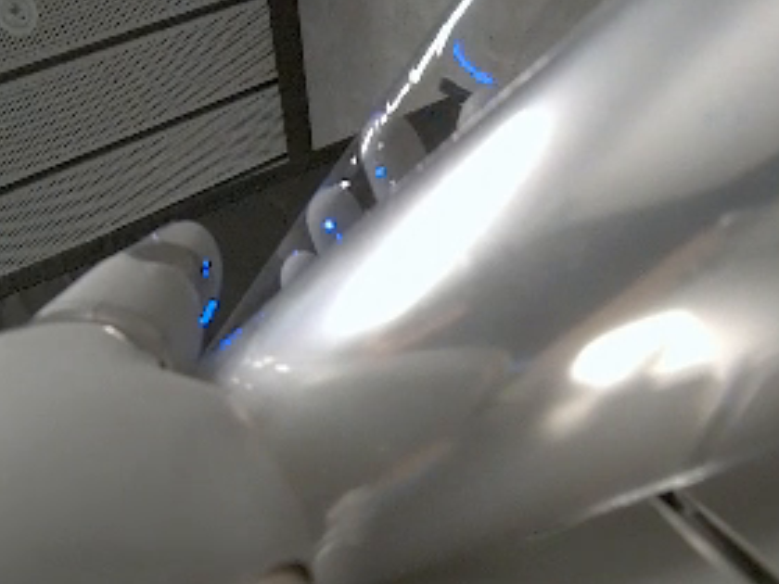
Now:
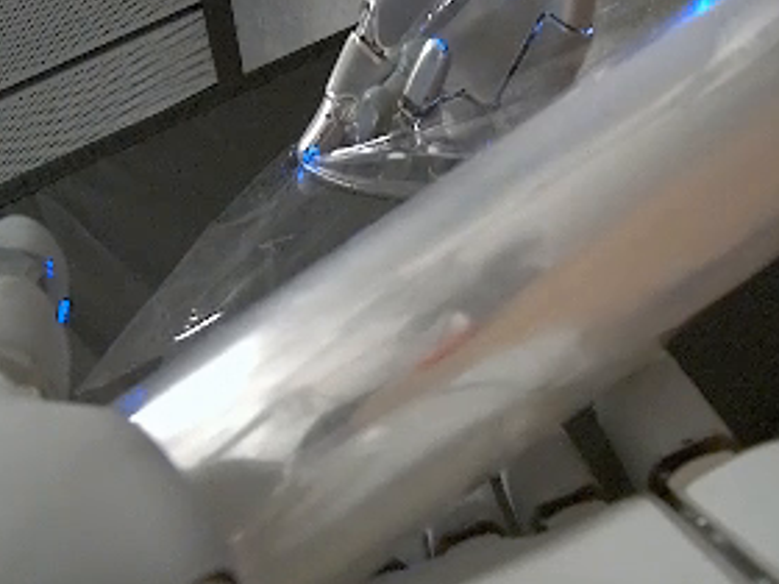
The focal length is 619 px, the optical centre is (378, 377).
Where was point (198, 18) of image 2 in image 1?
[272, 93]
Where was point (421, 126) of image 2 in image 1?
hidden
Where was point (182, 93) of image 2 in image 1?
[252, 161]
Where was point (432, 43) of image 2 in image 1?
hidden
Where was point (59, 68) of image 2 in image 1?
[141, 135]
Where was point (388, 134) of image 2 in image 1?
hidden
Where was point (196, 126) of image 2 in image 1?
[265, 198]
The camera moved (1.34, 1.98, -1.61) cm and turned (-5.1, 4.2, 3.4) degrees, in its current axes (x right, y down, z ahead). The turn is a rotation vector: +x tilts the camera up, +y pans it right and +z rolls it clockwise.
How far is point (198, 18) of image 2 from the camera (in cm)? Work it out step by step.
In image 1: (272, 93)
Lens distortion: small, but non-square pixels can throw off triangulation
Depth by eye ≈ 146.2 cm
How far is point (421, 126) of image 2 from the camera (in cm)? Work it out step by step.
In image 1: hidden, so can't triangulate
Depth by eye ≈ 31.2 cm
